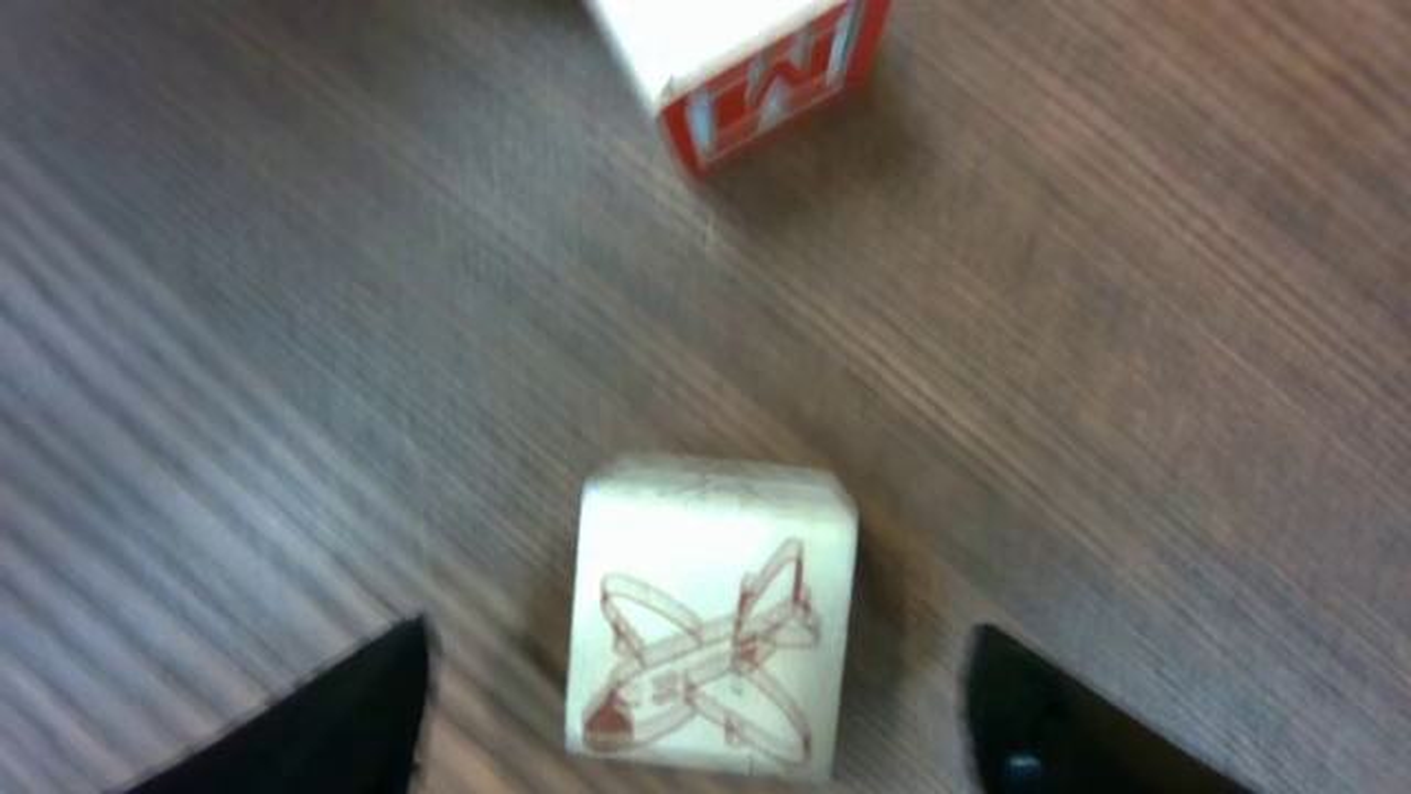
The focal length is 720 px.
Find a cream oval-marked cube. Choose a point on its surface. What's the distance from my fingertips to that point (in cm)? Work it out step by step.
Where the fingertips would meet: at (697, 657), depth ≈ 9.5 cm
Cream oval-marked cube: at (717, 541), depth ≈ 7.7 cm
Ahead = object depth − fingertip depth = 7.7 − 9.5 = -1.8 cm
Right of the fingertips ≈ 0.2 cm
Down from the fingertips ≈ -1.9 cm
Total distance = √(ahead² + right² + down²) = √((-1.8)² + 0.2² + (-1.9)²) = 2.6 cm
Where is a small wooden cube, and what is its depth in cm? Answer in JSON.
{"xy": [737, 62], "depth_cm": 7.6}
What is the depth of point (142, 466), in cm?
11.6
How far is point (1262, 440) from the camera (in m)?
0.099
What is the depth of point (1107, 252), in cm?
10.0
